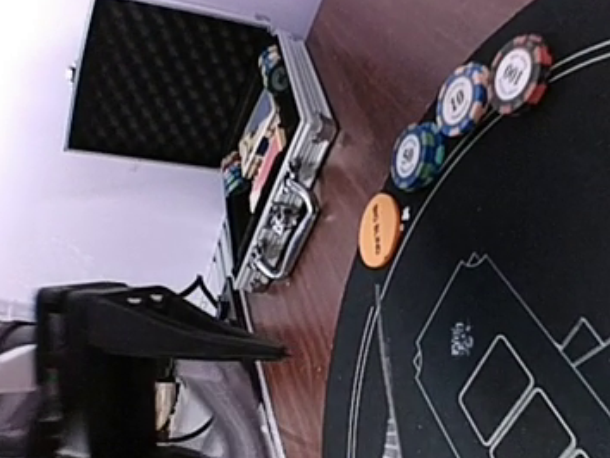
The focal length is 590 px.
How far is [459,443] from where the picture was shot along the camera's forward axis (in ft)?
0.893

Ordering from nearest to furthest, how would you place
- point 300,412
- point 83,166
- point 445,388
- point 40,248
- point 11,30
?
point 445,388
point 300,412
point 11,30
point 83,166
point 40,248

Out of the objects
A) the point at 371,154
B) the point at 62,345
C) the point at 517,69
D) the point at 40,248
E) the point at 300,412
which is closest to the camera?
the point at 62,345

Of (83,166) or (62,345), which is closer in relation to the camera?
(62,345)

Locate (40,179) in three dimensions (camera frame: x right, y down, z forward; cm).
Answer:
(-35.1, -6.1, 72.2)

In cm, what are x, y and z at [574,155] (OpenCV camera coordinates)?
(11.4, -3.1, 22.9)

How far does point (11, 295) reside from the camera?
0.799 meters

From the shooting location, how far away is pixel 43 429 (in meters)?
0.220

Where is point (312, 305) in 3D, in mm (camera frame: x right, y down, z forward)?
(6, 63, 481)

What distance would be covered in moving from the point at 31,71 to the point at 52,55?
0.109 ft

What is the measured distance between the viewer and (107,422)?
23.1 cm

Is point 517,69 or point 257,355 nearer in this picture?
point 257,355

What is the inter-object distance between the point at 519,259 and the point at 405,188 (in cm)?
10.4

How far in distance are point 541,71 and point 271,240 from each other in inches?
13.42

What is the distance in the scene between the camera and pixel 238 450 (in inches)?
7.60

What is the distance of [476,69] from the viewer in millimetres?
294

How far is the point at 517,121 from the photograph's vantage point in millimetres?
269

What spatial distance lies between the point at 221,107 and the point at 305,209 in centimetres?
23.6

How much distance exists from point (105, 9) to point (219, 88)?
169 millimetres

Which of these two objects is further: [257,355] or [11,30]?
[11,30]

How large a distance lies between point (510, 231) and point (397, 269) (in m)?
0.106

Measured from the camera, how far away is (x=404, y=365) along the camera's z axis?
1.091ft

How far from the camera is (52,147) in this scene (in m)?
0.702
